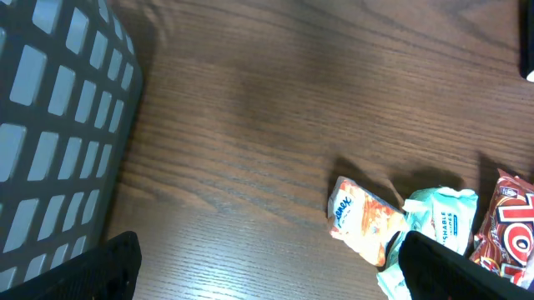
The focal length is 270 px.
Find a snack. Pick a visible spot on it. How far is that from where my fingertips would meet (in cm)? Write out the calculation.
Where the fingertips would meet: pixel (266, 246), depth ≈ 9.5 cm
Snack: pixel (365, 221), depth ≈ 22.0 cm
Forward = object depth - fingertip depth = 22.0 - 9.5 = 12.5 cm
Right of the fingertips ≈ 7.9 cm
Down from the fingertips ≈ 2.4 cm
Straight-line distance = sqrt(forward^2 + right^2 + down^2) = sqrt(12.5^2 + 7.9^2 + 2.4^2) = 15.0 cm
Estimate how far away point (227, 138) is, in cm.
26.7
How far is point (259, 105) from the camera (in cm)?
27.1
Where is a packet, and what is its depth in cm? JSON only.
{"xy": [440, 207], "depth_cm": 22.3}
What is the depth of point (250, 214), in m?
0.260
